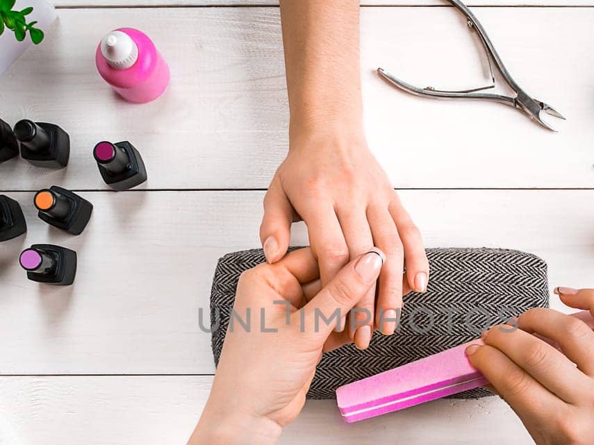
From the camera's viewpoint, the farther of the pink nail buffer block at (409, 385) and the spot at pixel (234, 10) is the spot at pixel (234, 10).
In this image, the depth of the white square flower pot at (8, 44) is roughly 454 millimetres.
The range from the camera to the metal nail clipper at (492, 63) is 458 millimetres.
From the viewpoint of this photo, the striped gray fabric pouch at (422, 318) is 407 millimetres away.
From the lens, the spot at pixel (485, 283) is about 406 millimetres away.
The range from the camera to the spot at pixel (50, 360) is 444 millimetres.
